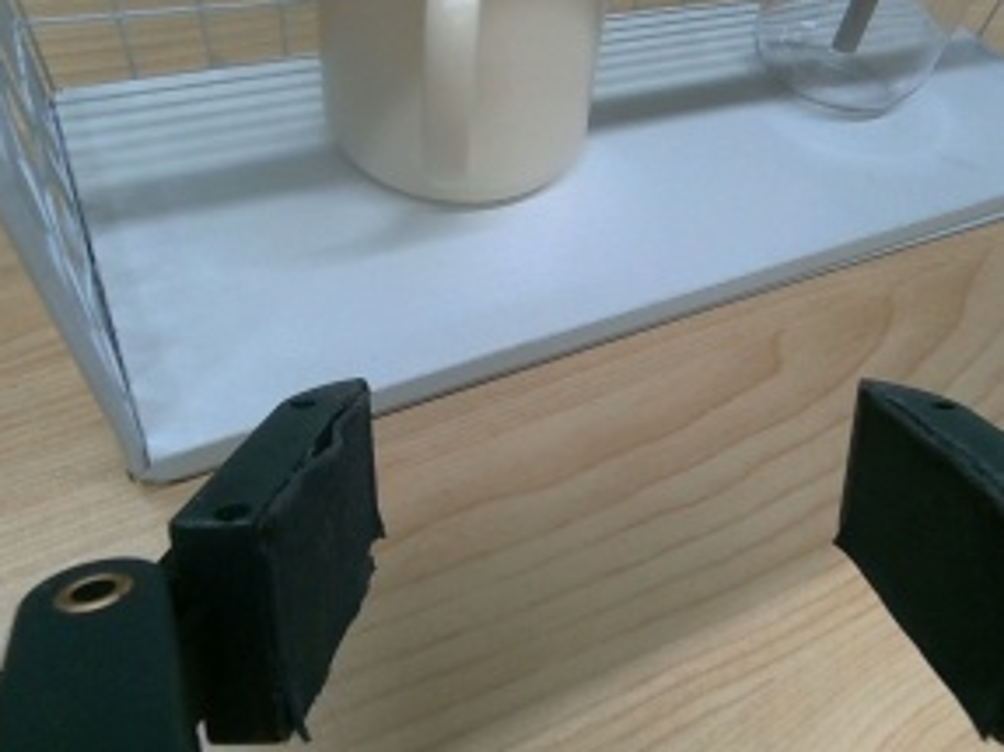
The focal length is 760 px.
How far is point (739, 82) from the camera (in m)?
0.304
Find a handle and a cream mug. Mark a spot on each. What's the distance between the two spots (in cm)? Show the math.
Handle: pixel (446, 134), depth ≈ 17.8 cm
Cream mug: pixel (456, 47), depth ≈ 16.5 cm
Offset across the image ≈ 1.5 cm
Depth offset = 17.8 - 16.5 = 1.3 cm
Straight-line distance = √(offset across the image² + depth offset²) = √(1.5² + 1.3²) = 2.0 cm
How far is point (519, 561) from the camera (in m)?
0.185
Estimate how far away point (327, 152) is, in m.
0.243
